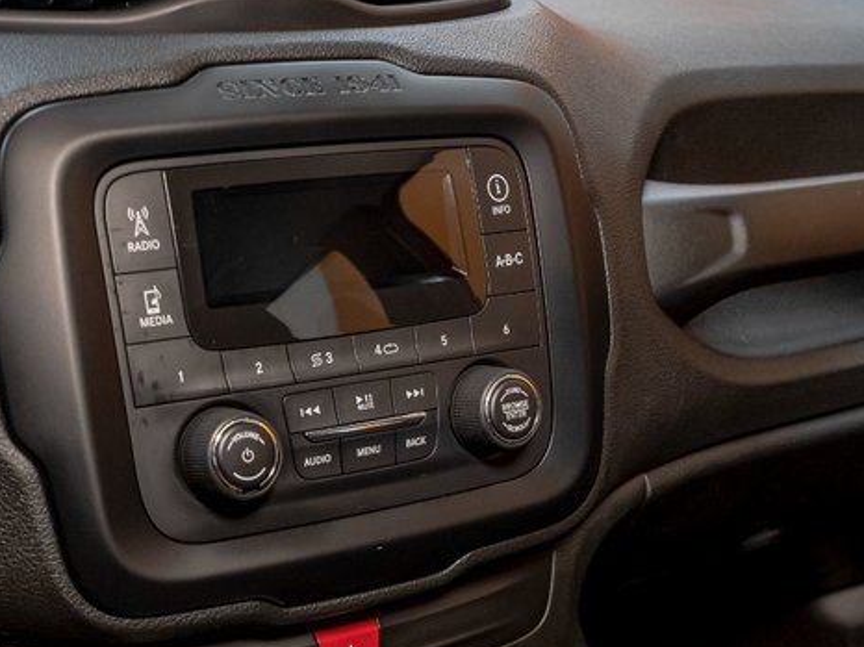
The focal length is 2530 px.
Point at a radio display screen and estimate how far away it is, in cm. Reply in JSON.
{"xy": [336, 251], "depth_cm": 94.7}
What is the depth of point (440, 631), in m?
1.021
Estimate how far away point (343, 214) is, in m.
0.948
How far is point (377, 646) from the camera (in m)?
0.998
